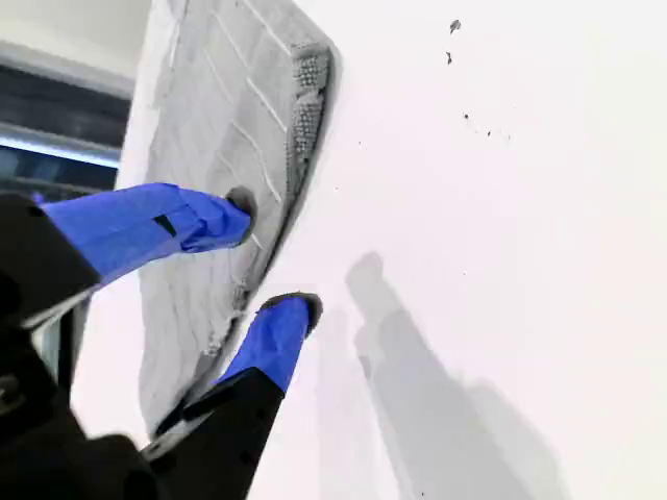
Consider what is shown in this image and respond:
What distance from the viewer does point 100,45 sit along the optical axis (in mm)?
1672

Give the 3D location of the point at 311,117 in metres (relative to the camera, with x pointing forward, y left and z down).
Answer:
(0.174, 0.010, -0.049)

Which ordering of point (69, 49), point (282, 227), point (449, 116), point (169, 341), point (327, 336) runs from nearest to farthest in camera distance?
point (449, 116)
point (327, 336)
point (282, 227)
point (169, 341)
point (69, 49)

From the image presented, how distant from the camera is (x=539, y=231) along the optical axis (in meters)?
0.095

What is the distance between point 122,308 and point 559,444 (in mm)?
366

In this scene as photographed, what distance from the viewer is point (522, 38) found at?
0.343ft

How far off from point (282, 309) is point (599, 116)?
83mm

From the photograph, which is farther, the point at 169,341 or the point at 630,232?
the point at 169,341

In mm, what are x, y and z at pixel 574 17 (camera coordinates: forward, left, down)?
(94, -47, -46)

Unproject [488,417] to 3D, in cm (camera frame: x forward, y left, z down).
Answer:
(10.0, -3.2, 3.6)

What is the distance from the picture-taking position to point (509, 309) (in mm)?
99

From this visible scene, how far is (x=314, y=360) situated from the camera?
15.9 centimetres

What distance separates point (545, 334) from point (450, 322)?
0.024m

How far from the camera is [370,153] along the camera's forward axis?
147 millimetres

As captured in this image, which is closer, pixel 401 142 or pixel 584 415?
pixel 584 415

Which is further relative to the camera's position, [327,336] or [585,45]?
[327,336]

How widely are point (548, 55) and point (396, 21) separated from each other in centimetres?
6.0

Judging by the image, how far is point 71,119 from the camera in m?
1.866

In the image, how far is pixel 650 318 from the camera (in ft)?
0.252

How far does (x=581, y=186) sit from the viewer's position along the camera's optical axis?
0.293ft

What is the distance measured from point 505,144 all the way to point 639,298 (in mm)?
43

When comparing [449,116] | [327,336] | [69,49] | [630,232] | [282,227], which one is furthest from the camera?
[69,49]

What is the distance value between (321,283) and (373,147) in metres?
0.049
